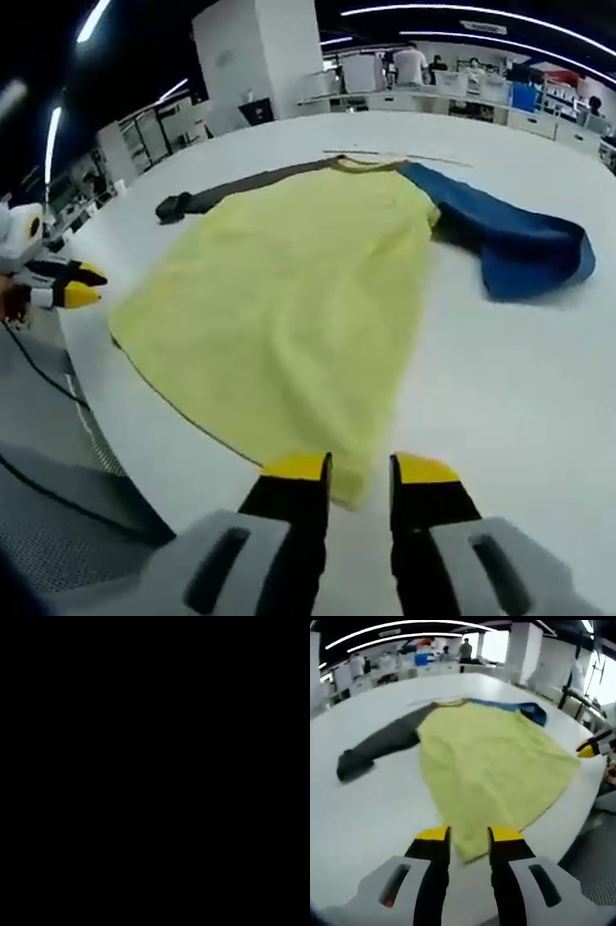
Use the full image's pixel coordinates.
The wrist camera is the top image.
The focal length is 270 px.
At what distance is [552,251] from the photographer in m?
0.169

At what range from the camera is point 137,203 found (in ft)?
2.383

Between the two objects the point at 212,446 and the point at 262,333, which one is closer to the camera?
the point at 212,446

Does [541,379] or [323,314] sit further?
[323,314]

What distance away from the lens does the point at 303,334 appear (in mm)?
190

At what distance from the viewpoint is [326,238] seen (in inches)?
10.31

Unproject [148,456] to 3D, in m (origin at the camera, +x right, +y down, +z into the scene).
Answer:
(-0.127, 0.105, 0.156)

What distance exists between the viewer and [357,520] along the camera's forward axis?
0.102 meters

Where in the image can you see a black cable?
(46, 377)

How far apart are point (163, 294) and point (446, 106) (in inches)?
181.30

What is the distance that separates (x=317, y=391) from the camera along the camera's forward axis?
0.158 metres

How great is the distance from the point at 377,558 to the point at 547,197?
17.92 inches

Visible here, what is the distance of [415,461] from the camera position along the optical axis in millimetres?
86

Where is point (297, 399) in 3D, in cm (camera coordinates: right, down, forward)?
(-0.8, 5.5, 15.7)

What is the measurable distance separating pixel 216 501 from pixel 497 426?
171 mm

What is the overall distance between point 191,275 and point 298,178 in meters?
0.228

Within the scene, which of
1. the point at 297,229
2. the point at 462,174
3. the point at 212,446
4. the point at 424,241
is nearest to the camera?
the point at 212,446

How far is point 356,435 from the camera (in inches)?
5.19
